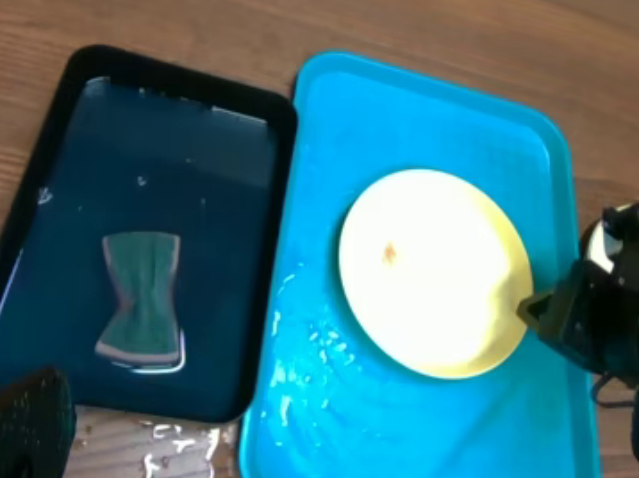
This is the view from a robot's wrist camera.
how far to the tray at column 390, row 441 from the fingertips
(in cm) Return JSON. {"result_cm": 38.7}
